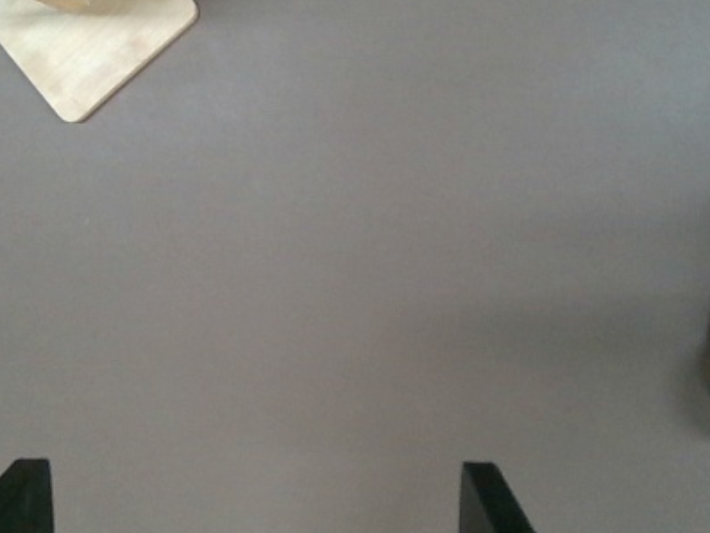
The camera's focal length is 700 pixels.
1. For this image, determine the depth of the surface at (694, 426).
It's roughly 65.6 centimeters from the lens.
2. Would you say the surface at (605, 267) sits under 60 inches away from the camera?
yes
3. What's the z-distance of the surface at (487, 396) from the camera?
It's roughly 65.3 centimeters from the lens.
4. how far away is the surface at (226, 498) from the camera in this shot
The surface at (226, 498) sits about 67.3 centimeters away.
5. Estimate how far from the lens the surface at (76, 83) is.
It's roughly 60.2 centimeters from the lens.
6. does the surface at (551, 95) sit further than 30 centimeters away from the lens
yes
